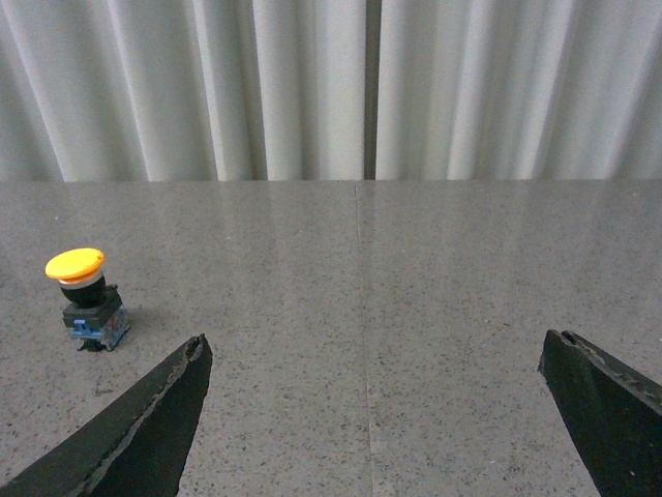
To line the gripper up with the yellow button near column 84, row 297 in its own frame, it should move 19.0 cm to the left and 10.9 cm down.
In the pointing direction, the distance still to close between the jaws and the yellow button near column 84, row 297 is 16.7 cm.
